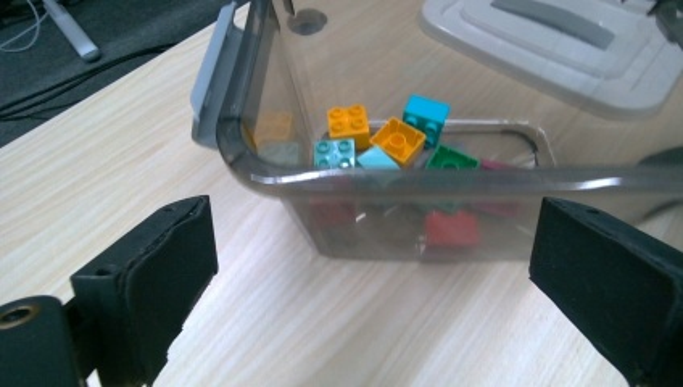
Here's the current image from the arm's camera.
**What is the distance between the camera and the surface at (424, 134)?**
About 27.6 cm

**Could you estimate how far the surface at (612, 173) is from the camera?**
About 12.5 cm

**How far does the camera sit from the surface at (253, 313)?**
About 23.3 cm

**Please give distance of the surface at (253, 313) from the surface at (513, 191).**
About 18.1 cm

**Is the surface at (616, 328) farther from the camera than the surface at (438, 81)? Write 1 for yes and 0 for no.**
0

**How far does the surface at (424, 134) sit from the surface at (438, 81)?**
About 8.9 cm

